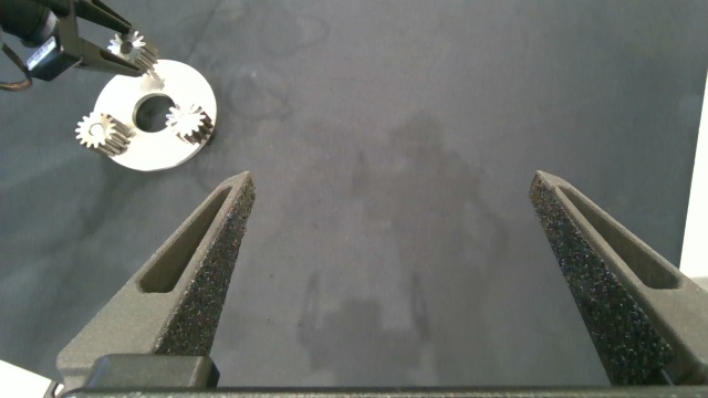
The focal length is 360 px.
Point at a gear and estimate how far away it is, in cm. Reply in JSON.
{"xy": [104, 134], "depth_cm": 37.6}
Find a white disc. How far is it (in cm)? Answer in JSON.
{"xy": [158, 150], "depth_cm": 40.5}
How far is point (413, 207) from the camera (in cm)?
40.0
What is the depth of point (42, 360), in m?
0.36
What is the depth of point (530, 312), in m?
0.38
